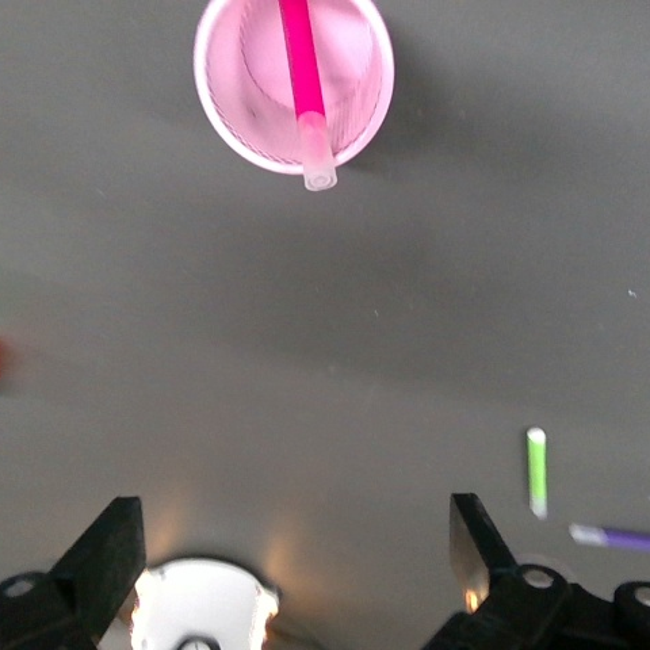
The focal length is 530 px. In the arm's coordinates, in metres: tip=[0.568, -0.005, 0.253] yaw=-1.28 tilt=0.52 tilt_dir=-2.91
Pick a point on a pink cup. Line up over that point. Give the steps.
Pink cup: pixel (241, 64)
Spot straight below the gripper: (327, 212)
Offset right in the image ≈ -0.046 m
Offset up in the image ≈ 0.101 m
Image right, in the arm's axes = (cos(yaw), sin(yaw)) = (cos(-1.28), sin(-1.28)) = (0.287, -0.958)
Image up, in the arm's axes = (-sin(yaw), cos(yaw)) = (0.958, 0.287)
Move = offset right × image right + offset up × image up = -0.046 × (0.287, -0.958) + 0.101 × (0.958, 0.287) = (0.084, 0.073) m
Goal = tip + move = (0.568, -0.005) + (0.084, 0.073) = (0.652, 0.068) m
Distance to move = √(0.084² + 0.073²) = 0.111 m
Lined up before the move (within 0.02 m)? 0.111 ≥ 0.02, so no
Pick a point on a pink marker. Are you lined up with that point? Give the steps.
Pink marker: pixel (317, 156)
Spot straight below the gripper: (327, 212)
Offset right in the image ≈ 0.001 m
Offset up in the image ≈ 0.075 m
Image right, in the arm's axes = (cos(yaw), sin(yaw)) = (cos(-1.28), sin(-1.28)) = (0.287, -0.958)
Image up, in the arm's axes = (-sin(yaw), cos(yaw)) = (0.958, 0.287)
Move = offset right × image right + offset up × image up = 0.001 × (0.287, -0.958) + 0.075 × (0.958, 0.287) = (0.072, 0.021) m
Goal = tip + move = (0.568, -0.005) + (0.072, 0.021) = (0.640, 0.016) m
Distance to move = √(0.072² + 0.021²) = 0.075 m
Lined up (within 0.02 m)? 0.075 ≥ 0.02, so no
